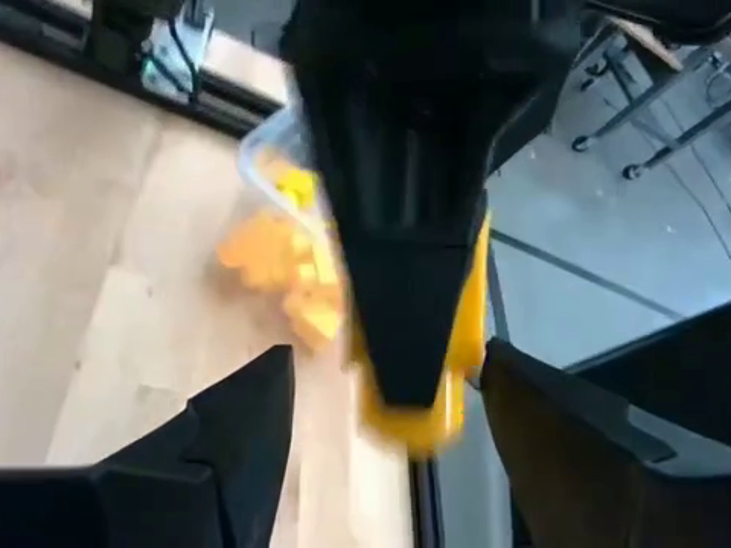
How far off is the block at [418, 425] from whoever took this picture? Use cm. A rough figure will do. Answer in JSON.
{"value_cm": 11}

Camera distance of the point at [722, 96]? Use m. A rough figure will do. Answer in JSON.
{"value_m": 3.65}

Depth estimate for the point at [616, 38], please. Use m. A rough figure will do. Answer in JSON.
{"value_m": 3.45}

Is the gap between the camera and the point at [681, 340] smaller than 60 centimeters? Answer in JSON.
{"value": false}

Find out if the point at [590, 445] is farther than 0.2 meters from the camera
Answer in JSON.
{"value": false}

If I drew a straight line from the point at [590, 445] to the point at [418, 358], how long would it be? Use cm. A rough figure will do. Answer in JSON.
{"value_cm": 4}

